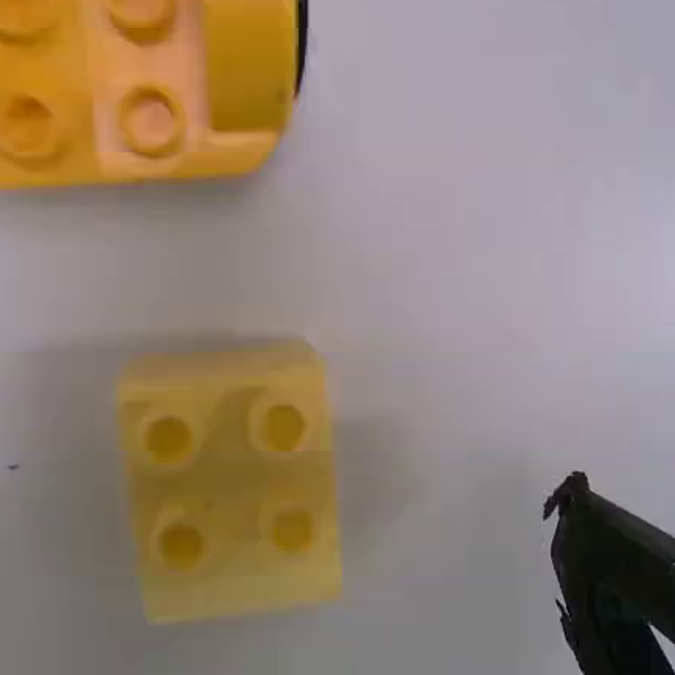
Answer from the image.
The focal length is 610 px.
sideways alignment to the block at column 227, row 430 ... left 0.005 metres
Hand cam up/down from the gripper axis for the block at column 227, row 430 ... up
